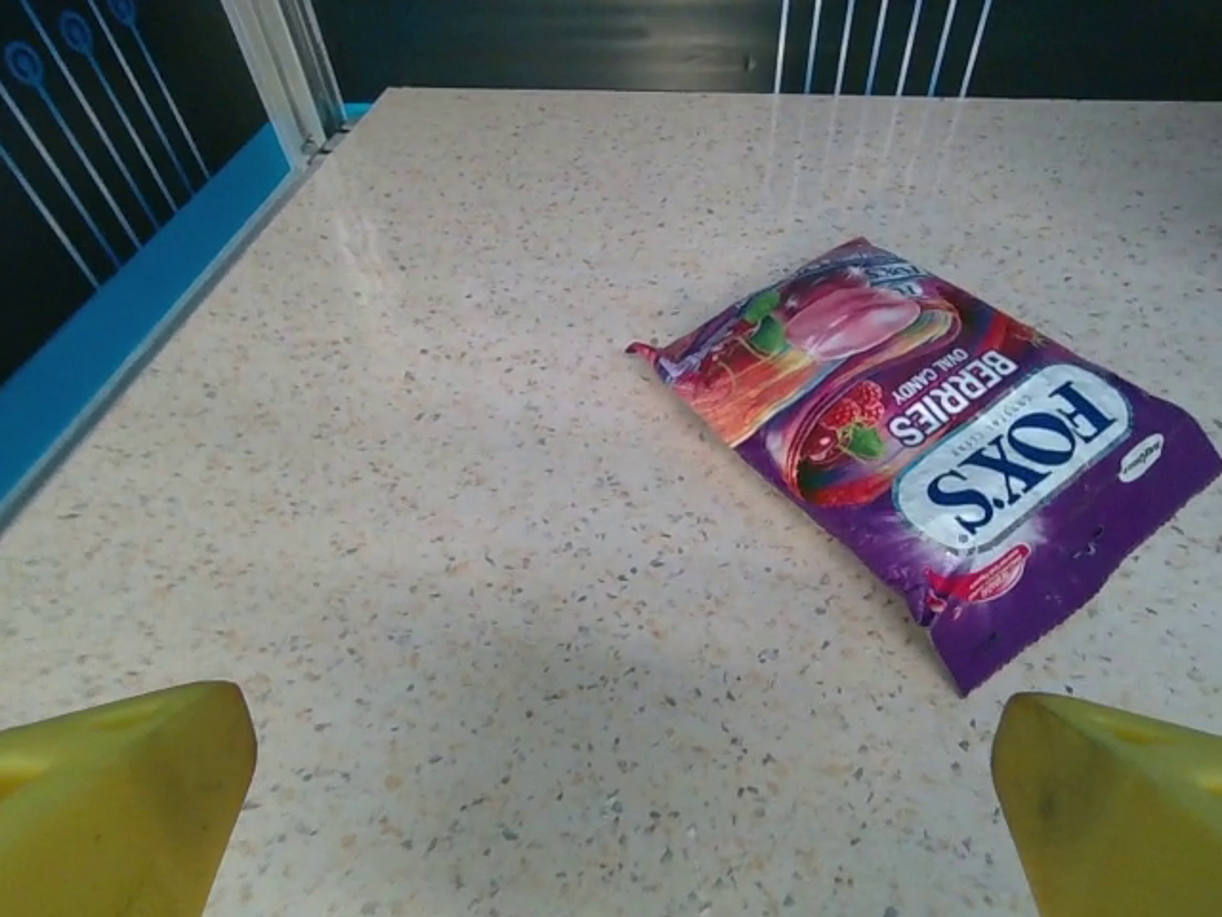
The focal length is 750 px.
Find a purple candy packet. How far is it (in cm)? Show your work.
Pixel: (936, 430)
Endpoints: (798, 269), (1103, 583)
Span in the image = sqrt((1103 - 798)^2 + (583 - 269)^2) = 438 px
Actual span: about 15.1 cm
Distance from the camera = focal length * actual span / span in the image = 750 * 15.1 / 438 = 25.9 cm
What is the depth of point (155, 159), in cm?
41.5
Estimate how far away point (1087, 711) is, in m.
0.082
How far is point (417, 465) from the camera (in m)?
0.279
